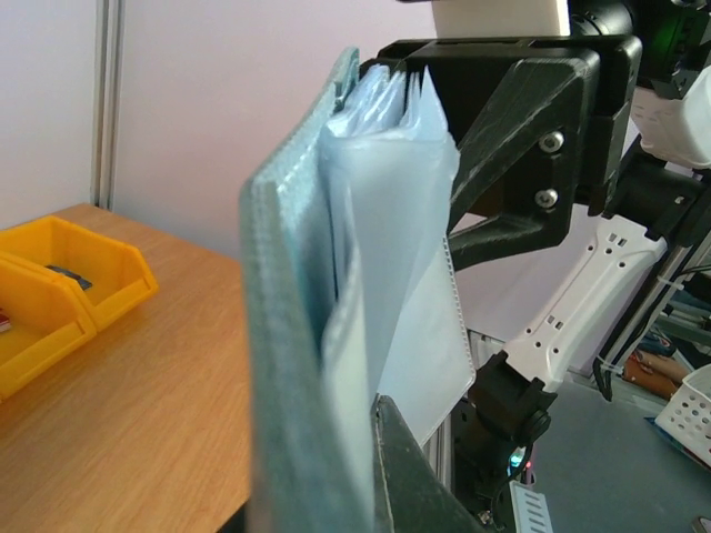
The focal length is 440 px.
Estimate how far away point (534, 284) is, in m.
0.773
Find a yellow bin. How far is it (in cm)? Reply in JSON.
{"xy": [117, 271], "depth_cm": 61.2}
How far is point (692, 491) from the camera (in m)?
0.614
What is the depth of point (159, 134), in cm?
79.4
